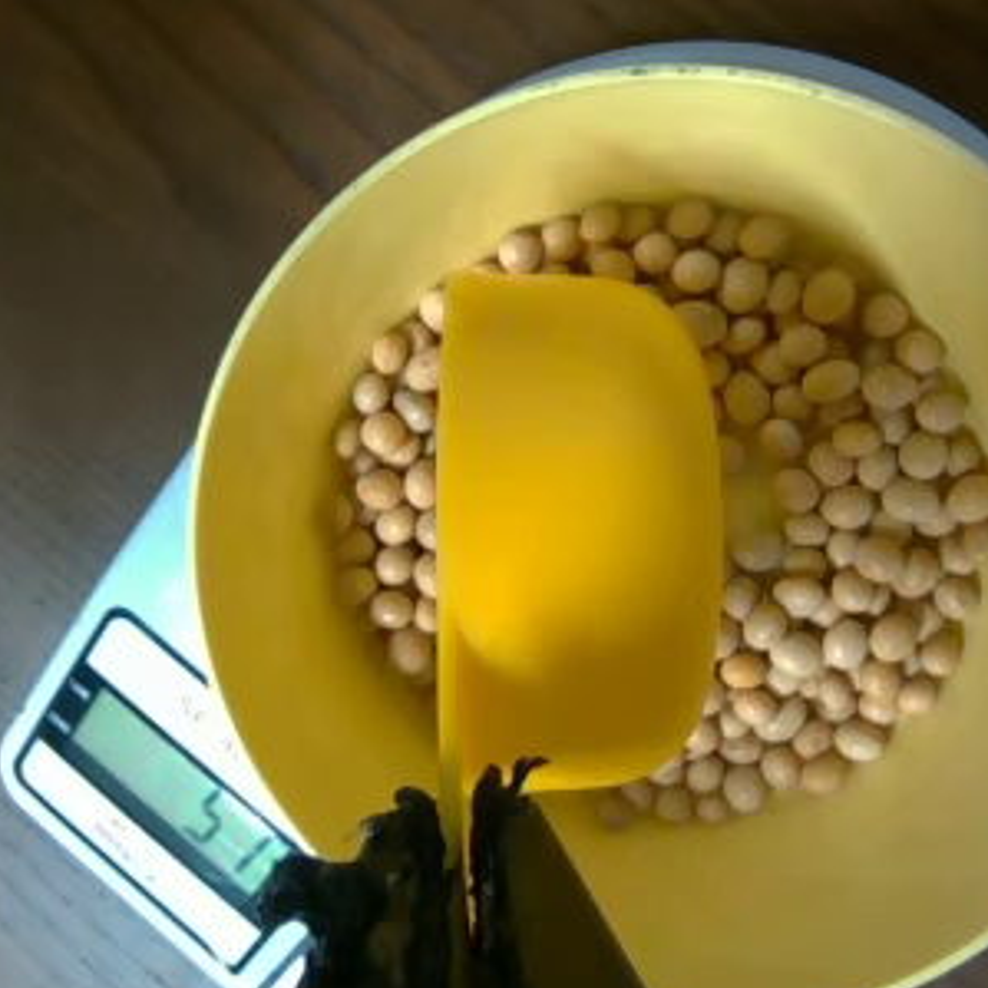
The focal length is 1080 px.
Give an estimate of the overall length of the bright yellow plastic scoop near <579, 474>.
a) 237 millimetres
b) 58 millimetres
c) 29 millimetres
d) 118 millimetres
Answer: b)
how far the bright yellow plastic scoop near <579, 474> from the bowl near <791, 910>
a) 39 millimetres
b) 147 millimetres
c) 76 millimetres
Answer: c)
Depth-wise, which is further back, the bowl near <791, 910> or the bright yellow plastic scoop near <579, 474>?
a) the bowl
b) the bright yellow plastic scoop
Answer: a)
